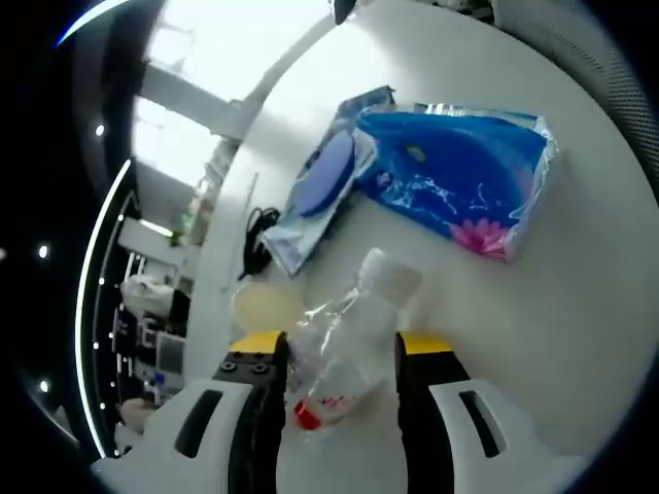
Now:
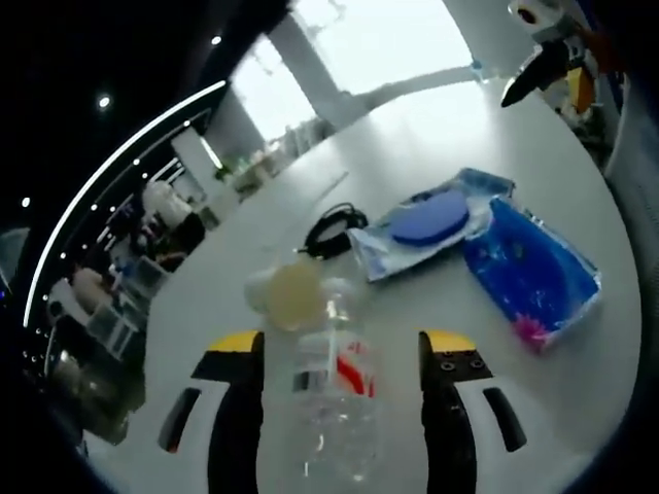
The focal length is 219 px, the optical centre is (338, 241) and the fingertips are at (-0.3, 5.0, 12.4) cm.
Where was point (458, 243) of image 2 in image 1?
[354, 185]
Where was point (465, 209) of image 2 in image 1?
[352, 145]
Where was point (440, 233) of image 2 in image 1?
[336, 185]
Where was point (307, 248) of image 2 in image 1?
[243, 270]
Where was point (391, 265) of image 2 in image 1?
[305, 245]
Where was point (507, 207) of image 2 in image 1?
[376, 115]
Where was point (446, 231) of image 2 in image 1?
[340, 179]
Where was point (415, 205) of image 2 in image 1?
[310, 170]
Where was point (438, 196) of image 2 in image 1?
[325, 148]
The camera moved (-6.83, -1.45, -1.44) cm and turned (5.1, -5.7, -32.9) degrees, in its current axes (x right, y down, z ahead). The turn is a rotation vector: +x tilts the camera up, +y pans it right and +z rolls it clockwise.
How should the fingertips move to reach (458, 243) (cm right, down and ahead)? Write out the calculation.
Same point in image 1: (354, 185)
Lens distortion: too large to triangulate
Estimated depth ≈ 20.8 cm
Right of the camera ≈ 12.7 cm
Down from the camera ≈ 0.2 cm
Offset = (right, down, depth) − fingertips = (12.7, 0.2, 20.8) − (-0.3, 5.0, 12.4) = (13.0, -4.8, 8.4) cm
Is that point where the fingertips would close? no
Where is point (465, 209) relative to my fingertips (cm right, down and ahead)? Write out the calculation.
Same point in image 1: (352, 145)
Lens distortion: too large to triangulate
Estimated depth ≈ 22.1 cm
Right of the camera ≈ 14.7 cm
Down from the camera ≈ -3.7 cm
Offset = (right, down, depth) − fingertips = (14.7, -3.7, 22.1) − (-0.3, 5.0, 12.4) = (15.0, -8.7, 9.7) cm
Is that point where the fingertips would close? no
